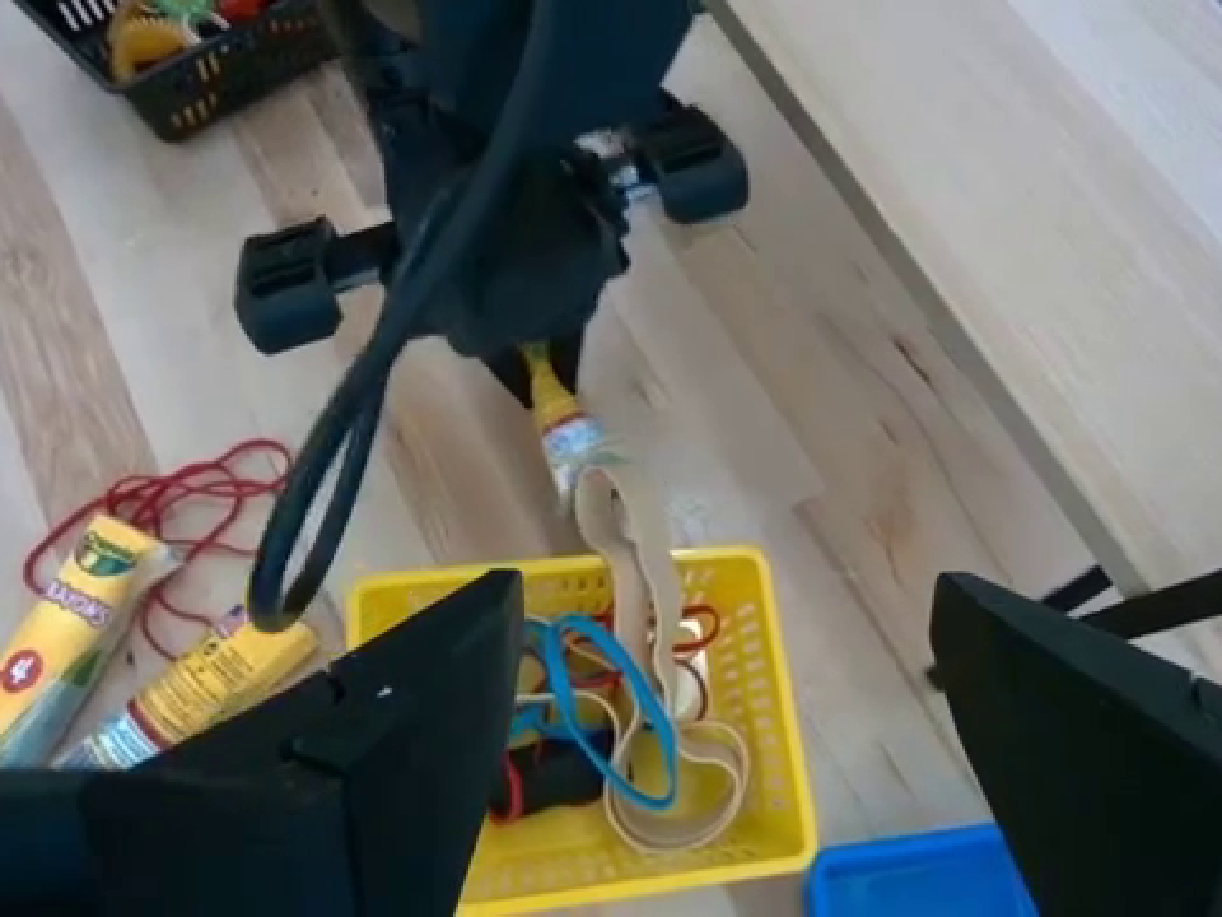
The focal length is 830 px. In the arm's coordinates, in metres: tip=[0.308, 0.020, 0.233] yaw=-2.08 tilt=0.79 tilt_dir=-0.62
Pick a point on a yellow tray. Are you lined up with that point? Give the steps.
Yellow tray: pixel (553, 862)
Where the gripper would land if lowered straight down: (617, 751)
Offset right in the image ≈ -0.022 m
Offset up in the image ≈ -0.037 m
Image right, in the arm's axes = (cos(yaw), sin(yaw)) = (cos(-2.08), sin(-2.08)) = (-0.487, -0.873)
Image up, in the arm's axes = (-sin(yaw), cos(yaw)) = (0.873, -0.487)
Move = offset right * image right + offset up * image up = -0.022 * (-0.487, -0.873) + (-0.037) * (0.873, -0.487) = (-0.022, 0.037) m
Target = tip + move = (0.308, 0.020) + (-0.022, 0.037) = (0.286, 0.057) m
Distance to move = sqrt((-0.022)^2 + 0.037^2) = 0.043 m
Lined up (within 0.02 m)? 0.043 >= 0.02, so no
